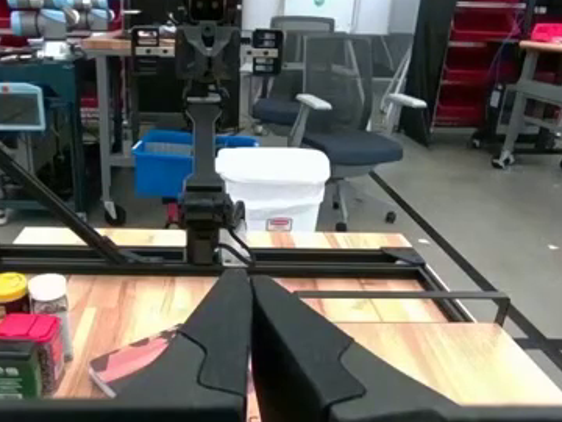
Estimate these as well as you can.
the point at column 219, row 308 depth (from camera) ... 0.08 m
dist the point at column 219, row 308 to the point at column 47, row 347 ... 0.52 m
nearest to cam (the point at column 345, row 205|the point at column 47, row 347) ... The point at column 47, row 347
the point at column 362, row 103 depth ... 3.13 m
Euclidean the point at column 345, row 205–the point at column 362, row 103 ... 0.64 m
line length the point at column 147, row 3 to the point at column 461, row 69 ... 2.49 m
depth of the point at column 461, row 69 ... 4.18 m
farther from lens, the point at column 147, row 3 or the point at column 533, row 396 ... The point at column 147, row 3
